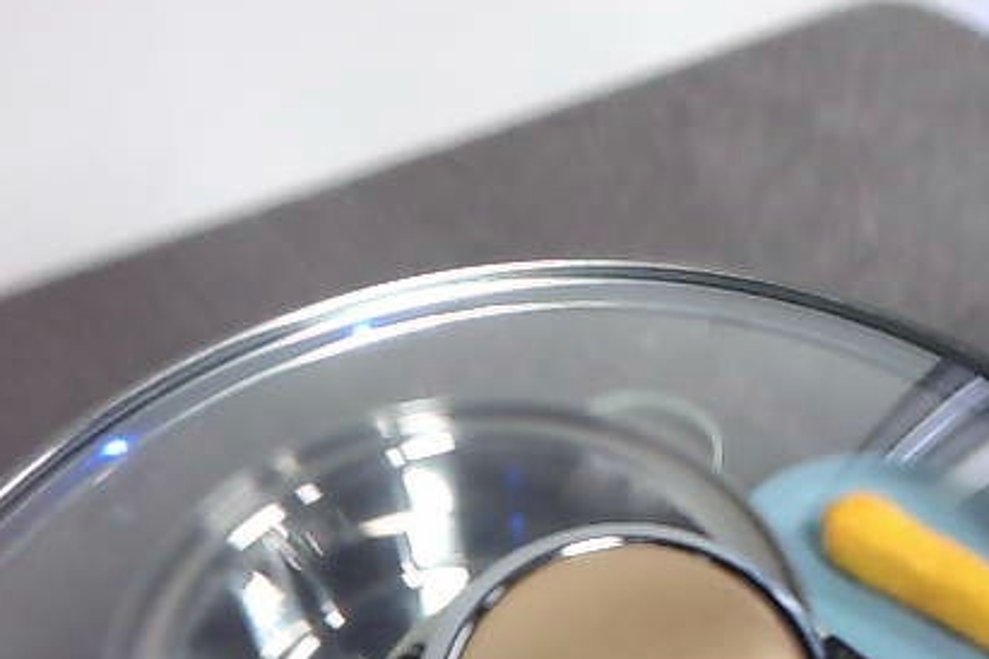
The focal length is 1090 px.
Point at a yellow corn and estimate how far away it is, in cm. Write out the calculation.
Position in the image: (879, 544)
Opposite edges: (929, 616), (968, 549)
Span in pixels = √((968 − 929)² + (616 − 549)²) = 78 px
Physical span ≈ 3.9 cm
Distance = focal length × physical span / span in pixels = 1090 × 3.9 / 78 = 54.5 cm
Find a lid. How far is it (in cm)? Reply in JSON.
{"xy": [220, 556], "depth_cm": 17.3}
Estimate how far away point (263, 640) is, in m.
0.172
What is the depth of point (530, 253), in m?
0.767
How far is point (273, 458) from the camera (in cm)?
17.8
